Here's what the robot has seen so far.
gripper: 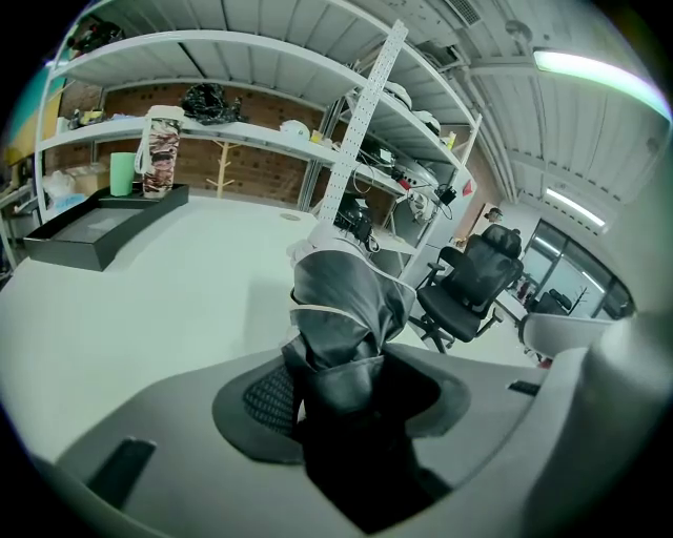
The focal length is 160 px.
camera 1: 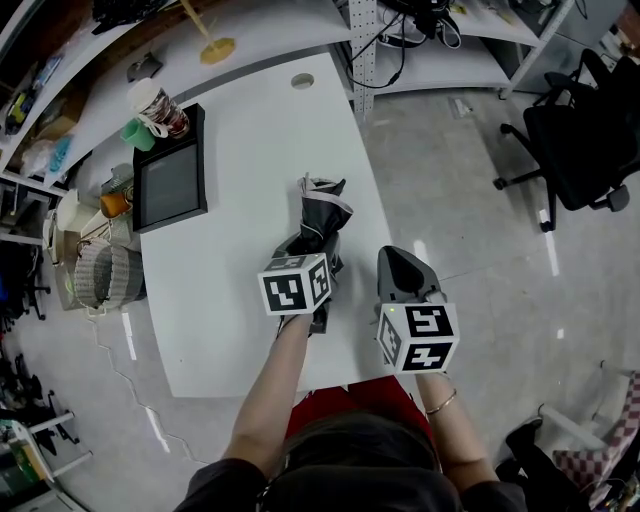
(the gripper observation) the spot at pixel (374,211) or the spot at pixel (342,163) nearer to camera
It looks like the spot at pixel (342,163) is nearer.
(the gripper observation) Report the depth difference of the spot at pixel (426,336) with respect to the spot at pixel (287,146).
About 54.1 cm further away.
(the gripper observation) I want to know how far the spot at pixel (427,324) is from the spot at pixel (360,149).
Roughly 137.9 cm.
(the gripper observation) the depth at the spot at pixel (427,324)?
The camera is 117.2 cm from the spot at pixel (427,324).
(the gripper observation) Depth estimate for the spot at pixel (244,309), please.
Somewhere near 14.3 cm.
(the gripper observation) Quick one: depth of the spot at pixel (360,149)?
Depth: 84.8 cm.
